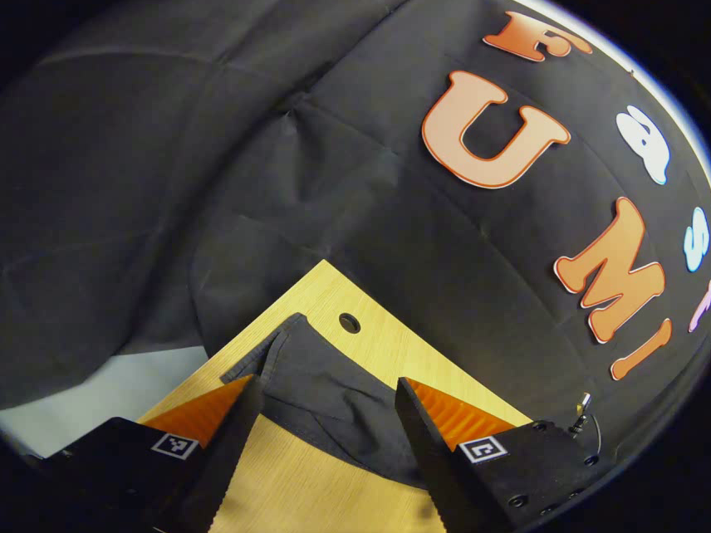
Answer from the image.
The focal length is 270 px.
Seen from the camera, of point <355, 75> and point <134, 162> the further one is point <355, 75>.
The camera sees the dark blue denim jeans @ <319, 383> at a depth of 39 cm.
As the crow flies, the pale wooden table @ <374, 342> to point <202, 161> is 59 cm.
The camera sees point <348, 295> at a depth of 67 cm.
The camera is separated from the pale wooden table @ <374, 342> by 59 cm.
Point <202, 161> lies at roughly 44 cm from the camera.
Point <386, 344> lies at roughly 61 cm from the camera.
